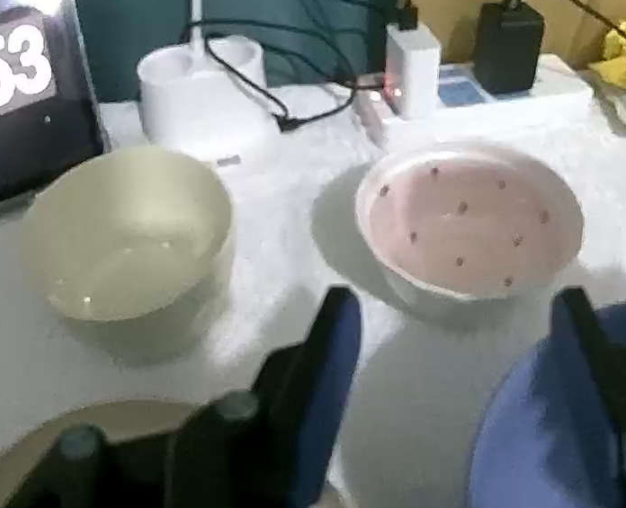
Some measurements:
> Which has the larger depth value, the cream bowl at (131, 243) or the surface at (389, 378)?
That's the cream bowl at (131, 243).
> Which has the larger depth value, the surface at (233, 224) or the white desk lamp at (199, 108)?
That's the white desk lamp at (199, 108).
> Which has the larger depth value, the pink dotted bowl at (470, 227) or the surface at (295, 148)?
That's the surface at (295, 148).
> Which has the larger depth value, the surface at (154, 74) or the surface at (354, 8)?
That's the surface at (354, 8).
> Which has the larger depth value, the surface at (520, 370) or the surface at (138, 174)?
That's the surface at (138, 174).
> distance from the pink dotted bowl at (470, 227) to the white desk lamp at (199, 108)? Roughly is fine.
Straight line: 20 cm.
